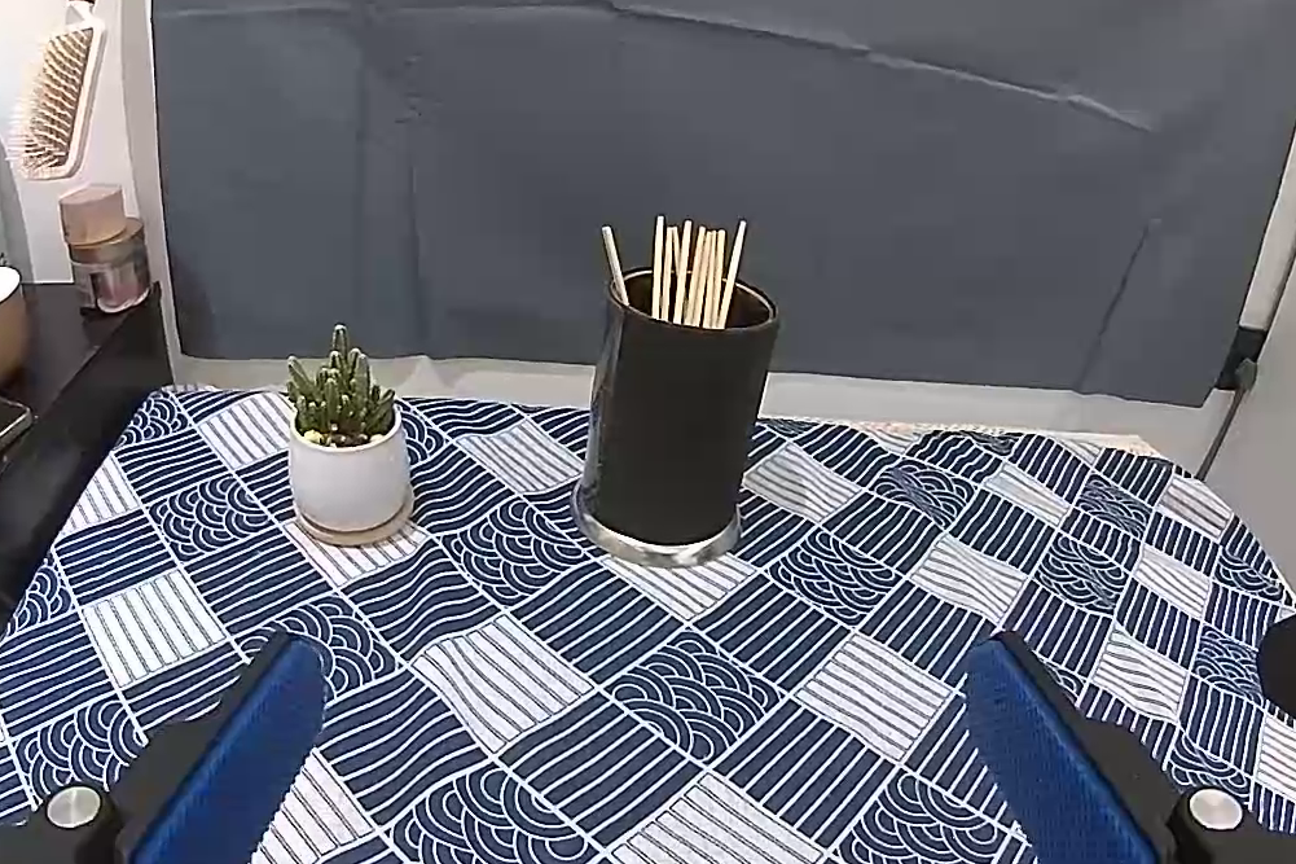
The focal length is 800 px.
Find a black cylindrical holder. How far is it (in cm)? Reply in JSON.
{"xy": [677, 422], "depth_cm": 46.7}
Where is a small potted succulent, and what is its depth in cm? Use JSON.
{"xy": [347, 442], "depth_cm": 46.3}
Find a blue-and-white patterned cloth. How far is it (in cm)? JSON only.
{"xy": [645, 740], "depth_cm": 38.9}
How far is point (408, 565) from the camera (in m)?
0.474
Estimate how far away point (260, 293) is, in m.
0.636
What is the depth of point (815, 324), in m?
0.724
